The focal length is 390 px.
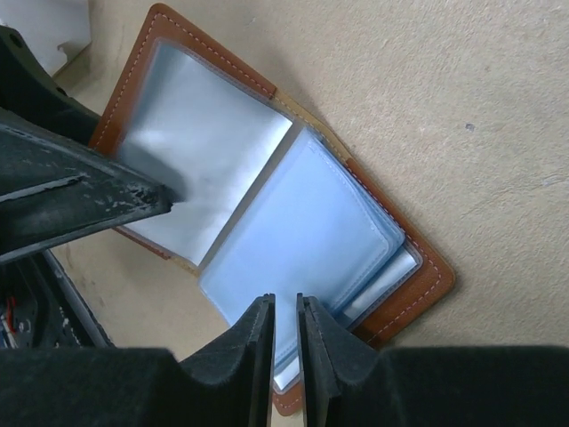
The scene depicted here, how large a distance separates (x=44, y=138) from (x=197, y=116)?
0.060 metres

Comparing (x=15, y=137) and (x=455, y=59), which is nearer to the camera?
(x=455, y=59)

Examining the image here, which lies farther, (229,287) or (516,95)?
(229,287)

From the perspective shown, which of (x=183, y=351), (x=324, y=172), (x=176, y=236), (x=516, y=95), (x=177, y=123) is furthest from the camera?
(x=183, y=351)

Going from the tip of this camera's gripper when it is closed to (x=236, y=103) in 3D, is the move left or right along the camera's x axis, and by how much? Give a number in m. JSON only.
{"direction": "left", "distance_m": 0.021}

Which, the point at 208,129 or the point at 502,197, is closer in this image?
the point at 502,197

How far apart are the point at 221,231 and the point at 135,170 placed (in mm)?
48

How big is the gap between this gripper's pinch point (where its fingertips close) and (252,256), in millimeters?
32

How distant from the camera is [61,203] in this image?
16.5 centimetres

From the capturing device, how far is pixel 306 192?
0.501ft

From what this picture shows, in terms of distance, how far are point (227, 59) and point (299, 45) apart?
0.104 feet

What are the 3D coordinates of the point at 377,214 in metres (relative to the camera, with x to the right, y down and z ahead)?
(0.032, 0.000, 0.132)

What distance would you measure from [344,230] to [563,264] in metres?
0.067

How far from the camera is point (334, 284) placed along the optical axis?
0.144 meters

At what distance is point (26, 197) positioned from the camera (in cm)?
16.2

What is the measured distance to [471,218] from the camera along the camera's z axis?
0.120 metres

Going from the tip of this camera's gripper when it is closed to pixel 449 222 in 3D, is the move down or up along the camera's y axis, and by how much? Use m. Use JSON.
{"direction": "up", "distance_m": 0.025}

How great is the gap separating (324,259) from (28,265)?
0.377 meters

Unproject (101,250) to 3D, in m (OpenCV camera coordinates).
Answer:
(-0.141, 0.029, 0.299)

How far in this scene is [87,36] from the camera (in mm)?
299

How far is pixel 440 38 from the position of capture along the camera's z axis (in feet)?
0.413

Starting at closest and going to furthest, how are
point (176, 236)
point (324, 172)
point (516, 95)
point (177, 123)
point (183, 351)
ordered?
point (516, 95) < point (324, 172) < point (177, 123) < point (176, 236) < point (183, 351)

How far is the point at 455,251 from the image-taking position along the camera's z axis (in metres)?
0.124

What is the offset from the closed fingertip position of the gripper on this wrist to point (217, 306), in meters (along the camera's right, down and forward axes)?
(-0.035, 0.018, 0.046)

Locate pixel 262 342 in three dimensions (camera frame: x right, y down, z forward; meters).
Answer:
(-0.006, 0.034, 0.103)

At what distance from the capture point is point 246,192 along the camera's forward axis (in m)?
0.174
